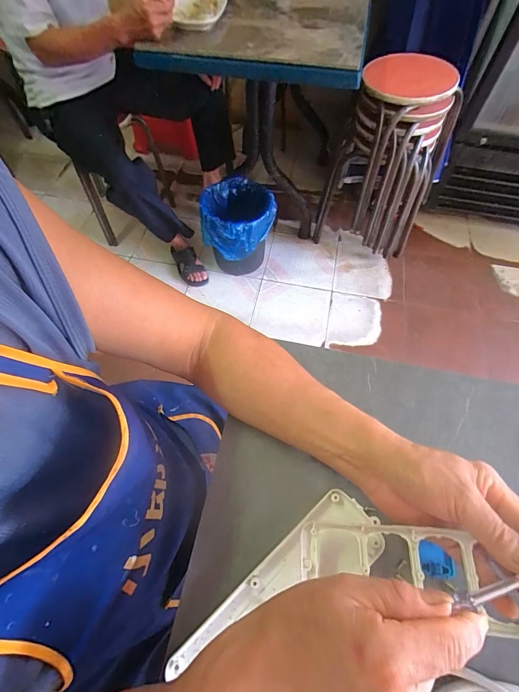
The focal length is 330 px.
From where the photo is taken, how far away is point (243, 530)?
0.32 metres

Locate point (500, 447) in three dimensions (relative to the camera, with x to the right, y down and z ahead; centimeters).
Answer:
(25.9, 10.9, 35.2)

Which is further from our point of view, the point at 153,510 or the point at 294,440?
the point at 153,510

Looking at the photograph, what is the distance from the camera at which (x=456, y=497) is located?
9.51 inches

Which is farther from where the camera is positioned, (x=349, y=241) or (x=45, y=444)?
(x=349, y=241)

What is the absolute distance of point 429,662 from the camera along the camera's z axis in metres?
0.17

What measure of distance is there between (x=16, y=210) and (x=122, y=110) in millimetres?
1227

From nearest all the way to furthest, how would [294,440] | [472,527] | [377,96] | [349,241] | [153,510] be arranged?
[472,527] → [294,440] → [153,510] → [377,96] → [349,241]

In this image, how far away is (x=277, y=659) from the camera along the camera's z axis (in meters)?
0.18

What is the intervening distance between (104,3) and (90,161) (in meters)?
0.44

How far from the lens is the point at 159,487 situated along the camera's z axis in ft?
1.26

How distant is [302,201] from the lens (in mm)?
1388

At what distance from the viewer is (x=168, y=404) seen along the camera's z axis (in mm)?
559

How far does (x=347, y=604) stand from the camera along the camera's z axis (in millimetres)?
191

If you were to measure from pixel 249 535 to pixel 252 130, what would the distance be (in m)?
1.36

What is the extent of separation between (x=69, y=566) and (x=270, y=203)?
4.048 ft

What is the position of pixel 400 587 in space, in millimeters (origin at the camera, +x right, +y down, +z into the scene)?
(86, 147, 200)

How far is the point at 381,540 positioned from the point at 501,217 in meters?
1.71

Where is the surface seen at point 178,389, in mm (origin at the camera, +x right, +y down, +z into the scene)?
(-143, 76, 579)

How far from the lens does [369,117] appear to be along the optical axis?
1.03m

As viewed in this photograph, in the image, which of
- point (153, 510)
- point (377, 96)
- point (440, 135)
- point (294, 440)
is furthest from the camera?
point (440, 135)

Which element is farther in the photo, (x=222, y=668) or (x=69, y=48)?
(x=69, y=48)

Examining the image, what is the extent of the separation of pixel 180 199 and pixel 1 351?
157.9 centimetres
